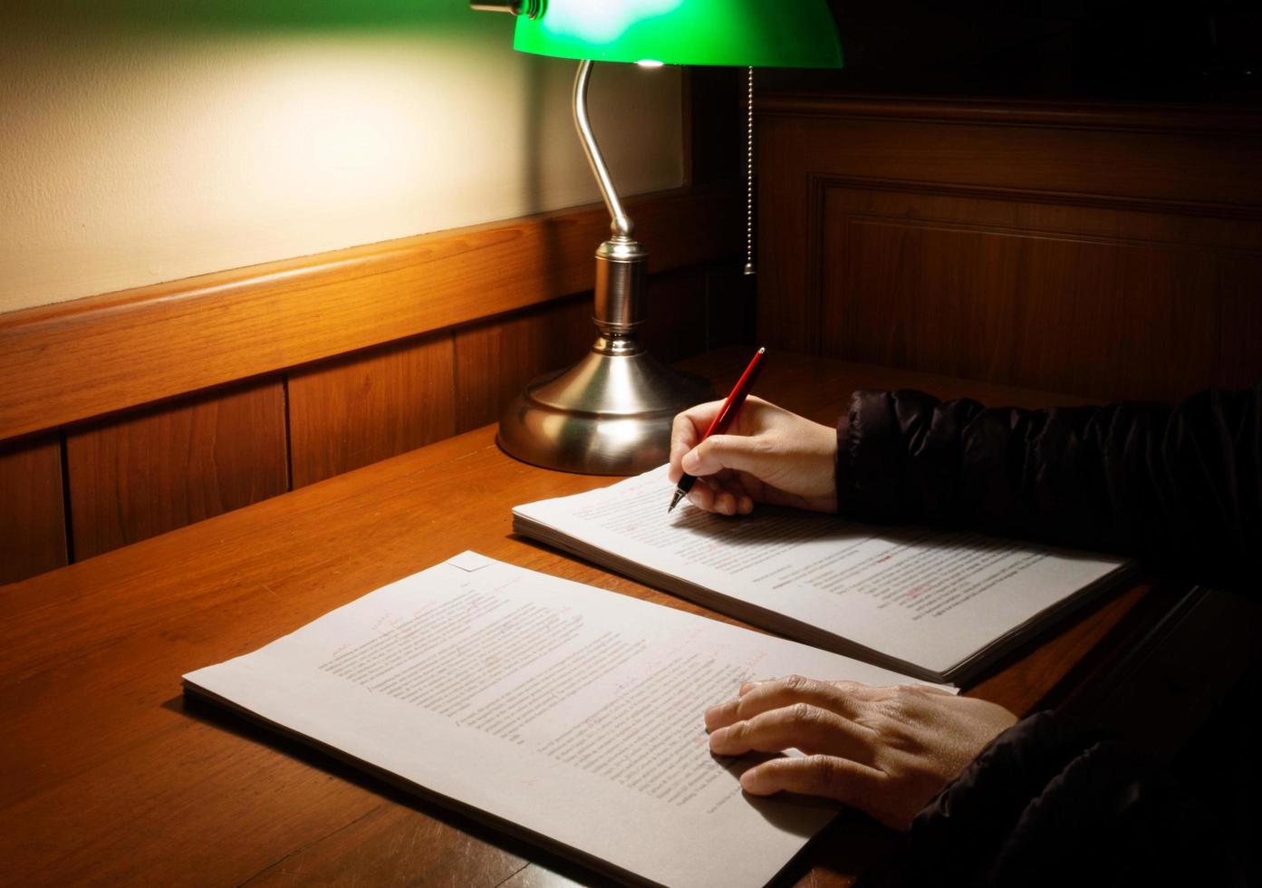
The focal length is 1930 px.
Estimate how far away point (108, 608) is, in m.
0.962
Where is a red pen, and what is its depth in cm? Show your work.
Pixel: (723, 418)
Edges: (668, 514), (765, 347)
Apparent size = √((765 − 668)² + (514 − 347)²) = 193 px
True size ≈ 10.8 cm
Depth = focal length × true size ÷ apparent size = 1930 × 10.8 ÷ 193 = 108.0 cm
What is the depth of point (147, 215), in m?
1.053
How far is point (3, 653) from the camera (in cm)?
91.8
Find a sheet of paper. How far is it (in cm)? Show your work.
Pixel: (832, 568)
Edges: (519, 512), (1110, 573)
Apparent size = √((1110 − 519)² + (573 − 512)²) = 594 px
True size ≈ 30.8 cm
Depth = focal length × true size ÷ apparent size = 1930 × 30.8 ÷ 594 = 100.1 cm
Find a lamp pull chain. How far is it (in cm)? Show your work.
Pixel: (750, 180)
Edges: (747, 274), (750, 70)
Apparent size = √((750 − 747)² + (274 − 70)²) = 204 px
True size ≈ 13.4 cm
Depth = focal length × true size ÷ apparent size = 1930 × 13.4 ÷ 204 = 126.8 cm
